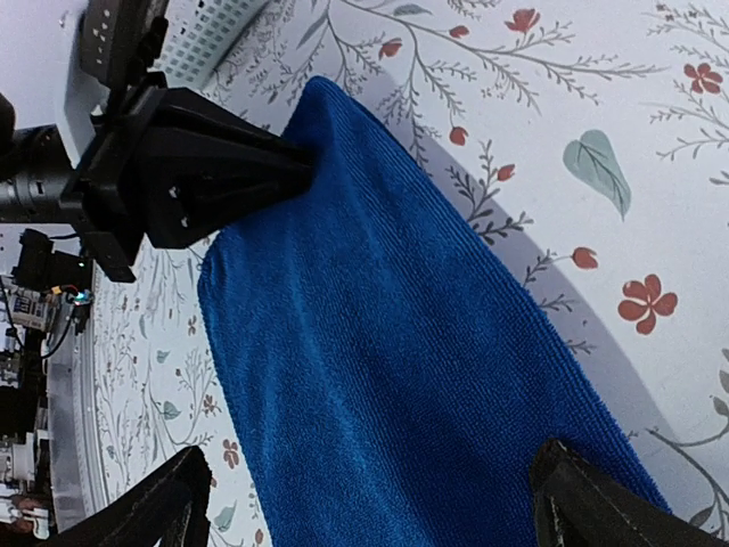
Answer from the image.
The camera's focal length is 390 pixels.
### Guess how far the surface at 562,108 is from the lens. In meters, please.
0.118 meters

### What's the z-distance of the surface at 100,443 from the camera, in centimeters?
34.2 centimeters

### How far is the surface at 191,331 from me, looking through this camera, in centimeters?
24.0 centimeters

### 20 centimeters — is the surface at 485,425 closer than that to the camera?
yes

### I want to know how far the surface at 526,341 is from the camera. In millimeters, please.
104 millimeters

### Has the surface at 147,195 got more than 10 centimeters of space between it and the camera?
yes

